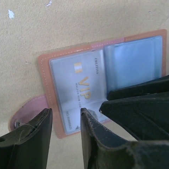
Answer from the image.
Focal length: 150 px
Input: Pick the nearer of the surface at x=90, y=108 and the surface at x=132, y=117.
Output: The surface at x=132, y=117
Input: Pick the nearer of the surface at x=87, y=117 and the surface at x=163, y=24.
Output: The surface at x=87, y=117
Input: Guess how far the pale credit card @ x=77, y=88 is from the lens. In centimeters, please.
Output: 17.7 cm
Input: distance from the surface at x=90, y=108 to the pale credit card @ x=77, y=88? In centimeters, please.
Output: 3.3 cm
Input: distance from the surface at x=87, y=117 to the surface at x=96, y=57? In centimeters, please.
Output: 8.5 cm
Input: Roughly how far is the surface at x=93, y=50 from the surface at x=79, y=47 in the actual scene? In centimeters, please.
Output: 1.7 cm
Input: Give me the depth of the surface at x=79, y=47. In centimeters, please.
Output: 16.5 cm
